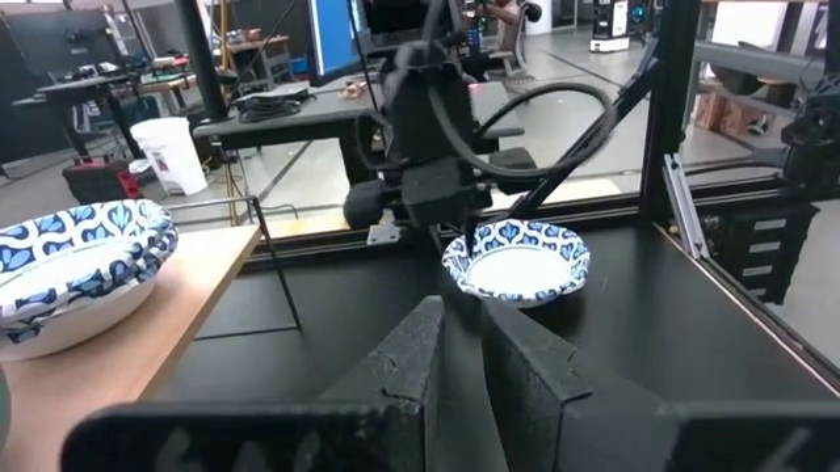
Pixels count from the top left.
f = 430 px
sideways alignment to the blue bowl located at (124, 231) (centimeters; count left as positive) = 28.9
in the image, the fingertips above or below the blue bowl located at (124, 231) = below
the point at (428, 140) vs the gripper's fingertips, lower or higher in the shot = higher
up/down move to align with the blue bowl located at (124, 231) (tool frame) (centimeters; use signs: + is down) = 7.0
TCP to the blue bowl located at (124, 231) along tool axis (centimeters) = 27.2
